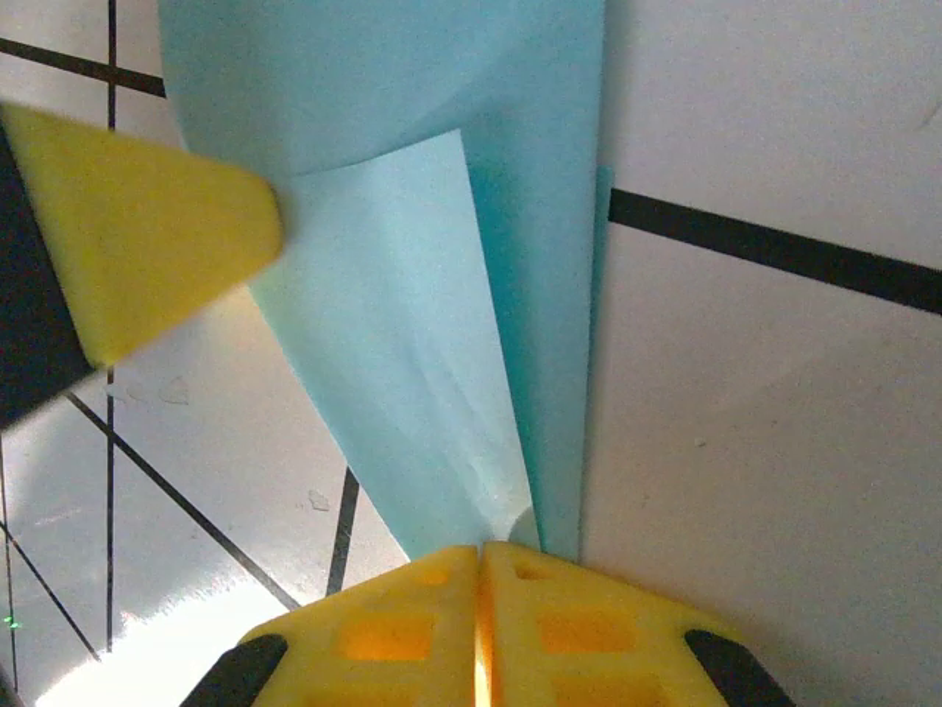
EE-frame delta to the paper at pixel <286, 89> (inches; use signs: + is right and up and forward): -1, 3, 2
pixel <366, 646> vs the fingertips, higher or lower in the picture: lower
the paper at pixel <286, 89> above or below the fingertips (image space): above
